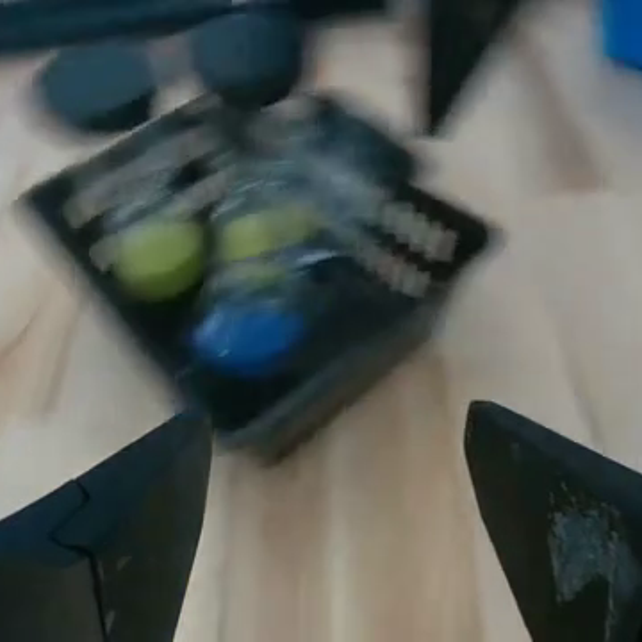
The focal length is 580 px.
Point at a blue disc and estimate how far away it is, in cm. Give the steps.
Position in the image: (246, 336)
Endpoints: (193, 338), (300, 338)
Apparent span = 300 - 193 = 107 px
Actual span: about 3.7 cm
Depth = focal length * actual span / apparent span = 580 * 3.7 / 107 = 20.1 cm
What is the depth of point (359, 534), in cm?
18.4
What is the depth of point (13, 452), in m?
0.222
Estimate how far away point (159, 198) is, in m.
0.226
